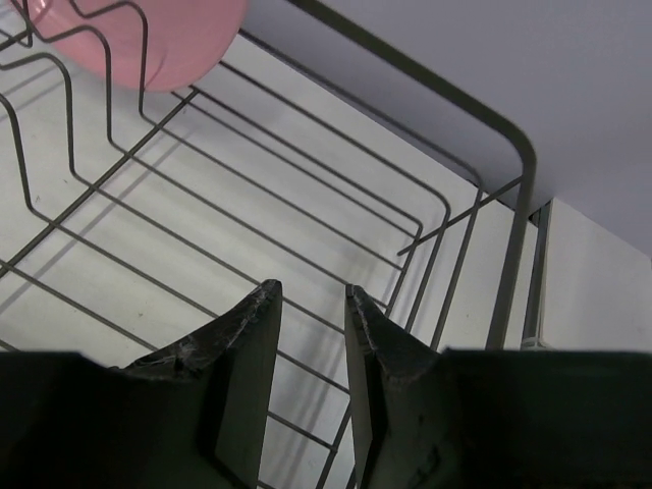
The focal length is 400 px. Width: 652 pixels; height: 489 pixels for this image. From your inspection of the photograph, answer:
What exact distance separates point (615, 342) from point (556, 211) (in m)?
0.140

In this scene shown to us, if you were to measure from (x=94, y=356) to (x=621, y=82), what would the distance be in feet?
1.434

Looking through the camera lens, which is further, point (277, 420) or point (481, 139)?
point (481, 139)

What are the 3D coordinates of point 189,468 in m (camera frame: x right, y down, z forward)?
(-0.022, 0.036, 0.065)

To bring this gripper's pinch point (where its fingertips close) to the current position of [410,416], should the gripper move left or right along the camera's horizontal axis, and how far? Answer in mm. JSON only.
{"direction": "right", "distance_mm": 16}

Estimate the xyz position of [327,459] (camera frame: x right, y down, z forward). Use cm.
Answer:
(0.1, 11.8, 22.2)

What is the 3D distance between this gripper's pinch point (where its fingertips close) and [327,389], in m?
0.116

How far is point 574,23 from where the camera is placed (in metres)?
0.318

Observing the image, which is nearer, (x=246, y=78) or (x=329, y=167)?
(x=329, y=167)

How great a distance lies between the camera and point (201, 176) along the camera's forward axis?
0.289m

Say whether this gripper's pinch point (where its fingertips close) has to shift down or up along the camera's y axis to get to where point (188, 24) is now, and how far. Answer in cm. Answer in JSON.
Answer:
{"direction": "up", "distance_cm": 14.2}

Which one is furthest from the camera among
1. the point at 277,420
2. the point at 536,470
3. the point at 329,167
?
the point at 329,167

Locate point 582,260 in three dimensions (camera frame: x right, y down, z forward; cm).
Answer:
(25.0, 1.2, 38.7)

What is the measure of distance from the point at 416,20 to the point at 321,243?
23.1 centimetres

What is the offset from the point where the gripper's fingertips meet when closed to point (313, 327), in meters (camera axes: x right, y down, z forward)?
(-0.002, 0.035, 0.110)

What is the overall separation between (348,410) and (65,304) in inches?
6.73

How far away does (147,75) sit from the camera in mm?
239

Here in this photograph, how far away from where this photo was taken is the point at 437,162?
39.3cm

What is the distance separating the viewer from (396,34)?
1.235 feet

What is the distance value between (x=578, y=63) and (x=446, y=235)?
0.183 metres

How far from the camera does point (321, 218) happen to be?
0.308m

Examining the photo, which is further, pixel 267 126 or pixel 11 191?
pixel 267 126

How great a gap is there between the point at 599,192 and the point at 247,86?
36.3 centimetres

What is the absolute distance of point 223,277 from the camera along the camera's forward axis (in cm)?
25.6

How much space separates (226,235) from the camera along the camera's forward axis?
0.272 meters

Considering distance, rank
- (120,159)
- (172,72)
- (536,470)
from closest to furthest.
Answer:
(536,470) < (172,72) < (120,159)

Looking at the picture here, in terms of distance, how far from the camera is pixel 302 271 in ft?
0.911
